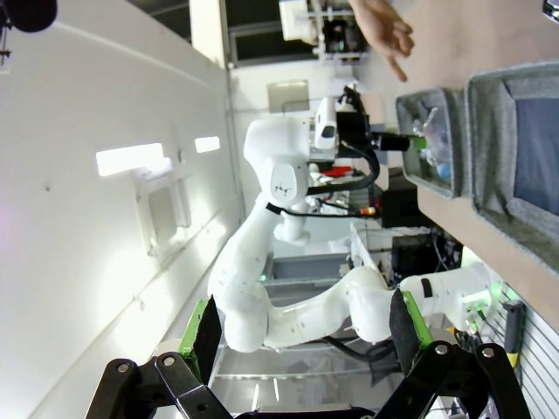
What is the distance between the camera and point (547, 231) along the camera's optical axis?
0.331 metres

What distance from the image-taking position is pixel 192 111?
12.033 ft

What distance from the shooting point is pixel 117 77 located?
2.150m

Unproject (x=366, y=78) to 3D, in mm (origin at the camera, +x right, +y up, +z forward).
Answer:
(1292, 2003, 4256)

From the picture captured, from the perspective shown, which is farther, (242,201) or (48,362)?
(242,201)

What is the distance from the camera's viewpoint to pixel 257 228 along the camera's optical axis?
2.052 feet

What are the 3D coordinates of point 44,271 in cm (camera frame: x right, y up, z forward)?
(-127.8, -30.0, 141.9)

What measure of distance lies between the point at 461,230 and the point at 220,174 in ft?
13.742

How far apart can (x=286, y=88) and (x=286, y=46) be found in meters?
0.745

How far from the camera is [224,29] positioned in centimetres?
455.5

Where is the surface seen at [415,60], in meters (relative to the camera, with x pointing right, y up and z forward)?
(0.385, 0.434, 0.767)

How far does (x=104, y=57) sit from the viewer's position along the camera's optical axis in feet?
6.415

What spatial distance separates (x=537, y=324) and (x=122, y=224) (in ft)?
8.001

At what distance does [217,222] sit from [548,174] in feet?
13.582

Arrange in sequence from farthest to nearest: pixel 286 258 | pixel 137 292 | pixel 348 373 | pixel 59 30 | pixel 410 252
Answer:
pixel 286 258 > pixel 348 373 > pixel 410 252 > pixel 137 292 > pixel 59 30

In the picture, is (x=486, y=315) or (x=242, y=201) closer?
(x=486, y=315)

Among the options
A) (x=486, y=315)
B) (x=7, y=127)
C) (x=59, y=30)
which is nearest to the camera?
(x=486, y=315)

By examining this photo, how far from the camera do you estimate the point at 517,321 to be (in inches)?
21.64

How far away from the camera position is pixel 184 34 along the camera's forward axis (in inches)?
172.52

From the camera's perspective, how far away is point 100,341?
1791 mm

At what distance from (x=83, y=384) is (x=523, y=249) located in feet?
7.198

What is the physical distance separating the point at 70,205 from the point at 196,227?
1.978 m

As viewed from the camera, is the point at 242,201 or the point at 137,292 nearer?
the point at 137,292
